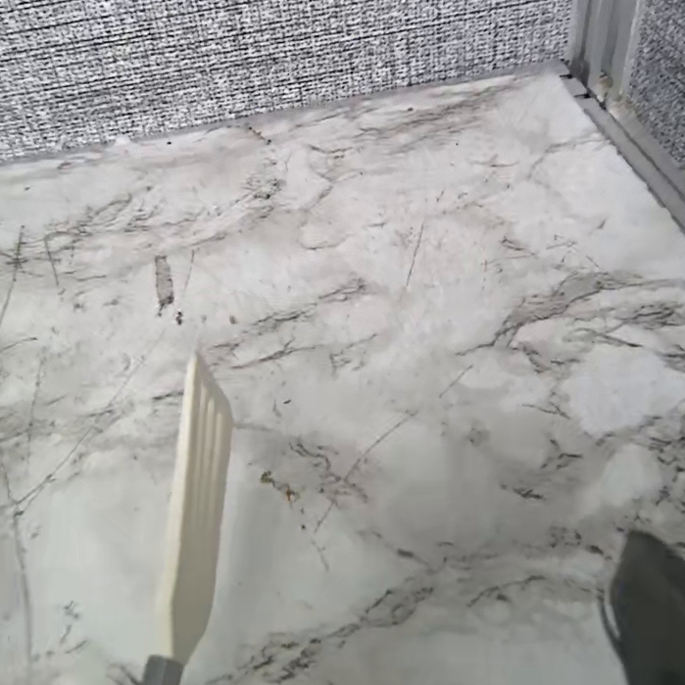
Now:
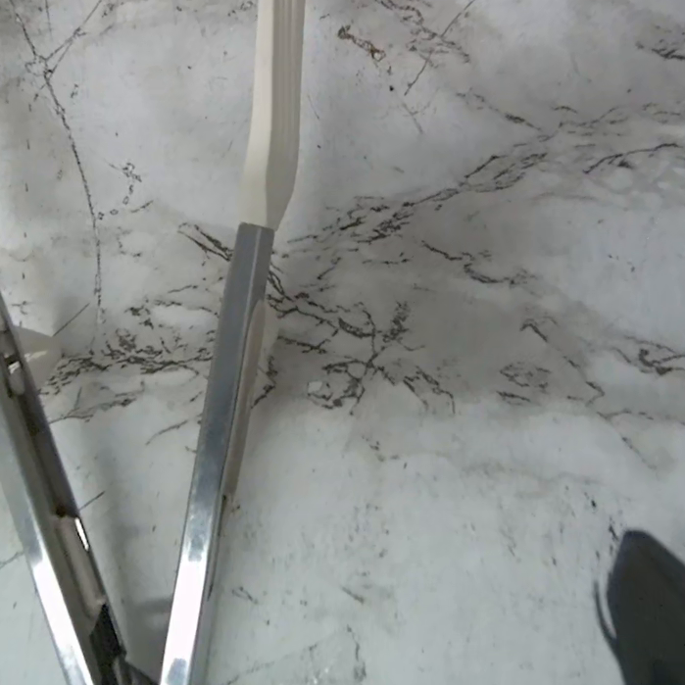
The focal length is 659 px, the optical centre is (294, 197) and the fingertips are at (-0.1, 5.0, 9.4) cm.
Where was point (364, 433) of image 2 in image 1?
out of view
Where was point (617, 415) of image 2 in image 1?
out of view
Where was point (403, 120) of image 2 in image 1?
[312, 556]
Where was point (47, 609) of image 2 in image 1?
out of view
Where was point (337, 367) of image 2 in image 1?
out of view
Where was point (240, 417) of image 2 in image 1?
out of view
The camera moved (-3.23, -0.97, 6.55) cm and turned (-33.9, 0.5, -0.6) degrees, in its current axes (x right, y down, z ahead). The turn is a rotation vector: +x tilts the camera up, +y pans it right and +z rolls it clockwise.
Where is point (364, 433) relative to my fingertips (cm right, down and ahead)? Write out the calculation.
In image 1: out of view, so can't triangulate
Depth by eye ≈ 19.4 cm
Right of the camera ≈ 2.1 cm
Down from the camera ≈ 6.5 cm
From the fingertips = (right, down, depth) - fingertips = (2.1, 6.5, 19.4) - (-0.1, 5.0, 9.4) = (2.2, 1.5, 10.0) cm
Is that point where the fingertips would close? no
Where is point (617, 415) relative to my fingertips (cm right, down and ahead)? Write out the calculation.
In image 1: out of view, so can't triangulate
Depth by eye ≈ 18.7 cm
Right of the camera ≈ 9.2 cm
Down from the camera ≈ 5.8 cm
From the fingertips = (right, down, depth) - fingertips = (9.2, 5.8, 18.7) - (-0.1, 5.0, 9.4) = (9.3, 0.8, 9.3) cm
Is that point where the fingertips would close? no
